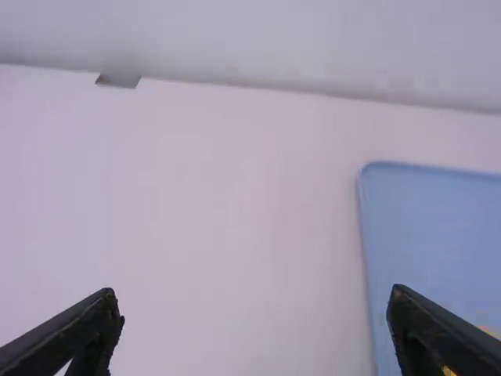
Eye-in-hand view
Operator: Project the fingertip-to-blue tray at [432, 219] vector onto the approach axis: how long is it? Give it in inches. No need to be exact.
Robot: approx. 9 in
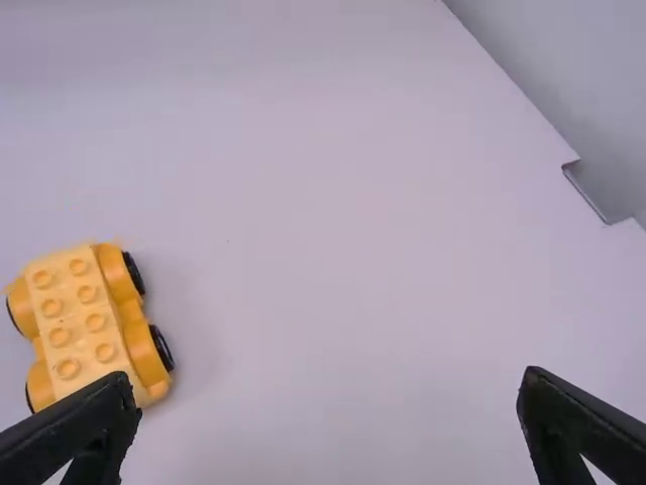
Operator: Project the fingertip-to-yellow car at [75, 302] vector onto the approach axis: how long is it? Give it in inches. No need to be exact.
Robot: approx. 3 in
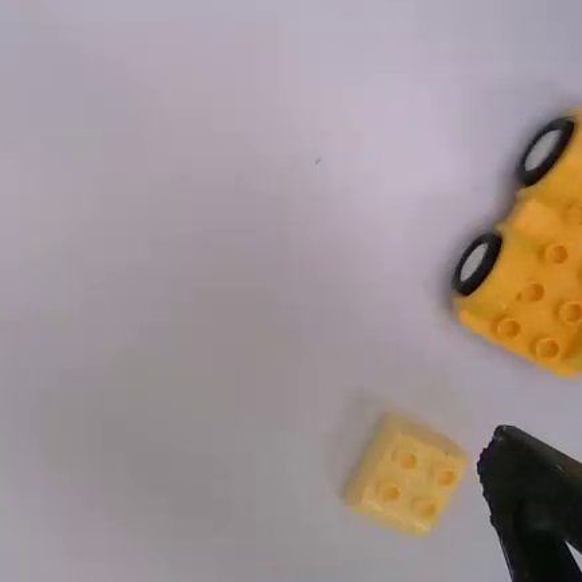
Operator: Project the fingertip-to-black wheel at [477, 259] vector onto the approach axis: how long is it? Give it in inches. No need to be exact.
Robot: approx. 5 in
